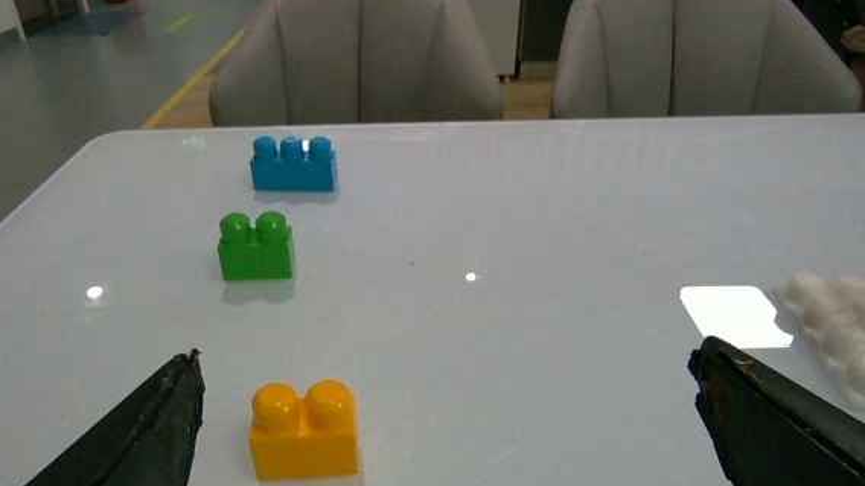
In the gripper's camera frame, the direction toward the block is down.
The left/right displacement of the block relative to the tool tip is 5.3 cm to the left.
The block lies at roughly 35.6 cm from the camera.
